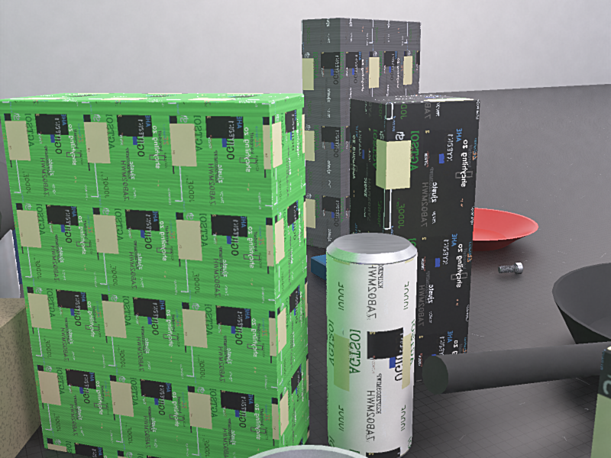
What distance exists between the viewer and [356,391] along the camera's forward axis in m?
0.384

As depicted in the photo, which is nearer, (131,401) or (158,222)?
(158,222)

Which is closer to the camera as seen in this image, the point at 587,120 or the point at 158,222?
the point at 158,222

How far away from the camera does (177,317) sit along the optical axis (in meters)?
0.367

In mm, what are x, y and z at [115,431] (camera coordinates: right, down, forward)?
(-115, 123, 400)

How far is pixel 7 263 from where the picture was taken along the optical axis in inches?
22.30

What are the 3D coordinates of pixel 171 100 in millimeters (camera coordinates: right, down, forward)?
(-68, -65, 335)

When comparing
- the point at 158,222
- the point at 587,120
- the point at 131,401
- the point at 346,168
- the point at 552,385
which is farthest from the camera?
the point at 587,120

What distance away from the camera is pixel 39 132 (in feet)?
1.188

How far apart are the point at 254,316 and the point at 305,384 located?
0.084 metres

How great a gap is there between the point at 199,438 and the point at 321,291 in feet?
1.054

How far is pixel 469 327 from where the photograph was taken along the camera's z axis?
59.7 centimetres

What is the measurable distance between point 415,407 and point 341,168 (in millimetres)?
392

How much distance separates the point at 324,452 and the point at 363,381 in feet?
0.359

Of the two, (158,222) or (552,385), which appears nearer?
(158,222)

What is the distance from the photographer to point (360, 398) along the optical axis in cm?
38.4

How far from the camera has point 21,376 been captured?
1.378 feet

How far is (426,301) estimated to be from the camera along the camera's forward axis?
19.02 inches

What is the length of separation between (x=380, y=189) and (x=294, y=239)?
0.359 feet

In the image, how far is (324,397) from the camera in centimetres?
47.9

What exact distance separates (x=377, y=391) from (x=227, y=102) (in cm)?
18.5

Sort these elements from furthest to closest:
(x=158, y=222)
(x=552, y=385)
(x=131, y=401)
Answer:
1. (x=552, y=385)
2. (x=131, y=401)
3. (x=158, y=222)

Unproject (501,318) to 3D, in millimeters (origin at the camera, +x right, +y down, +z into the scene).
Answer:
(183, 84, 614)
